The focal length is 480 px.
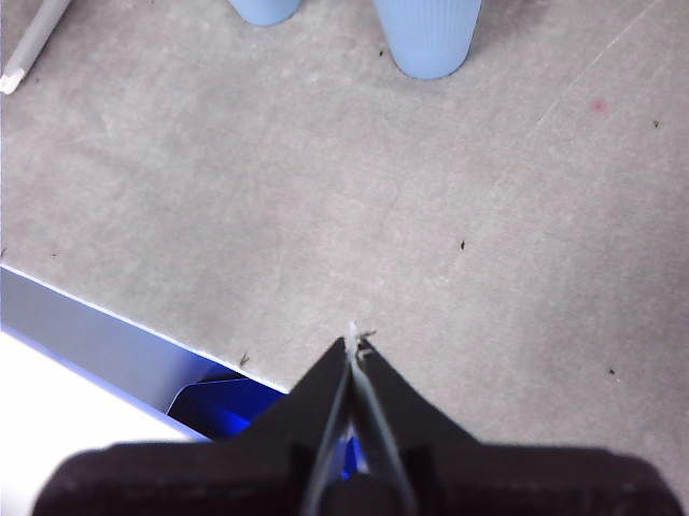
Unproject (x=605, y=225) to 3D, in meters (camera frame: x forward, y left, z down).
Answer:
(0.304, -0.157, -0.019)

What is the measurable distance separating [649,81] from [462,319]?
20.4 centimetres

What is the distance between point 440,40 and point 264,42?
155 mm

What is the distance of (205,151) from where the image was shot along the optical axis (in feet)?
1.224

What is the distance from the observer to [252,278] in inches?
13.30

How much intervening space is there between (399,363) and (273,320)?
0.089 metres

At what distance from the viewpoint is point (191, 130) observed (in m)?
0.381

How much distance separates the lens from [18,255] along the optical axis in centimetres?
37.7

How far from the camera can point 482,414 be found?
0.288 metres

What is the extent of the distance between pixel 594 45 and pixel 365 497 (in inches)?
14.43

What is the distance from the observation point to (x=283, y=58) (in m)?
0.384

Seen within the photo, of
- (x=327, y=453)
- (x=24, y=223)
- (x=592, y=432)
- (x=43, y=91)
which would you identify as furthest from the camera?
(x=43, y=91)

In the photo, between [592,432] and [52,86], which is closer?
[592,432]

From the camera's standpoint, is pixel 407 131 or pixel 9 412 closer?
pixel 407 131

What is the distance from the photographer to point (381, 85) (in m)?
0.362

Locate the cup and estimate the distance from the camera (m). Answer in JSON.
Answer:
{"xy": [431, 32], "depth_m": 0.300}

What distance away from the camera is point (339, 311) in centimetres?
32.1

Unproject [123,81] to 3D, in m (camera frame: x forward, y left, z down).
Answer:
(0.405, 0.191, -0.146)
